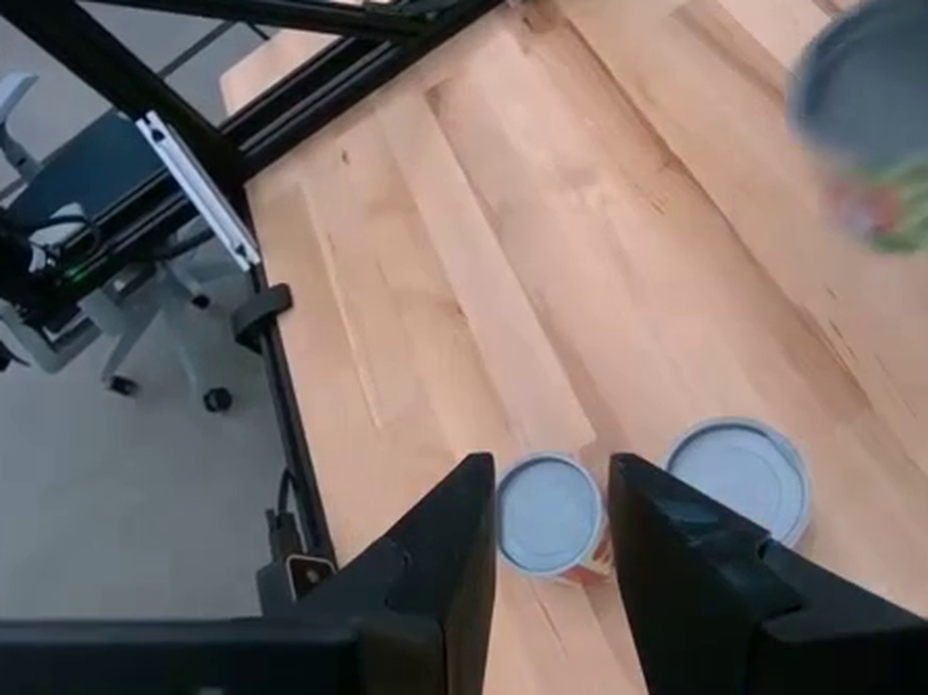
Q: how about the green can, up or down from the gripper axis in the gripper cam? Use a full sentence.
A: In the wrist camera image, pointing straight at the green can requires the gripper to move up.
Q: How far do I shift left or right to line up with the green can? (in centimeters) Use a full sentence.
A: The left-right offset of the green can with respect to the end effector is 11.2 cm right.
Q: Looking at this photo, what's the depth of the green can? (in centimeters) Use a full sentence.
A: Along the camera's viewing axis, the green can is 20.0 cm out.
